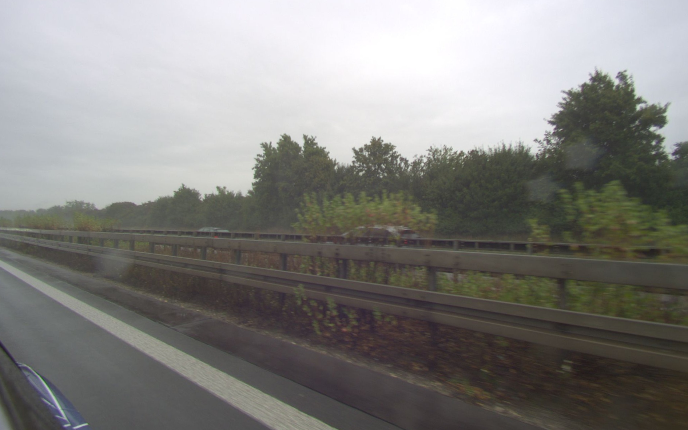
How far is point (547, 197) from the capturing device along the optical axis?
2609 centimetres

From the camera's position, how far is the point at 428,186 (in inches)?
1274

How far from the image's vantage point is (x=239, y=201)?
5312 cm

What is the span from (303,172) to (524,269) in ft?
134

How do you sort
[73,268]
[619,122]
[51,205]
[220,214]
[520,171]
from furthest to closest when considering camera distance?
1. [220,214]
2. [520,171]
3. [619,122]
4. [73,268]
5. [51,205]

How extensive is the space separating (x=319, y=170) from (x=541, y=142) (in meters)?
22.3

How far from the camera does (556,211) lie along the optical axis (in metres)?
26.0

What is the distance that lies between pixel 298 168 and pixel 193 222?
26.1 meters

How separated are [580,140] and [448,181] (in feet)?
31.6

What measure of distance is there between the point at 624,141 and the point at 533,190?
6.06m

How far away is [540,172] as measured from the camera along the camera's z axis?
90.5 ft

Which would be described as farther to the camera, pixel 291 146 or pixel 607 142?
pixel 291 146

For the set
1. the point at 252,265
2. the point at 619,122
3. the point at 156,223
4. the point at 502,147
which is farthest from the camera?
the point at 156,223

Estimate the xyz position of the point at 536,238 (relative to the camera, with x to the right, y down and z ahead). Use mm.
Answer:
(3287, 399, 6271)

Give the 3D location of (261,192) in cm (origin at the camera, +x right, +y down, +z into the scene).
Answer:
(-1029, -267, 4495)

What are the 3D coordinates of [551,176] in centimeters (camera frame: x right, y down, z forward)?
(1527, -275, 2695)

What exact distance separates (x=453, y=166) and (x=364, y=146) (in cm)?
886

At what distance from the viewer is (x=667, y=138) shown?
21424 mm

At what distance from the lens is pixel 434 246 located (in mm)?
29107

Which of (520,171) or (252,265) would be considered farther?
(520,171)

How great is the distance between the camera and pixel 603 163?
77.1 feet

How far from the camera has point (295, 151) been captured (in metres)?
43.4

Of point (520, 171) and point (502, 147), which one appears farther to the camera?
point (502, 147)
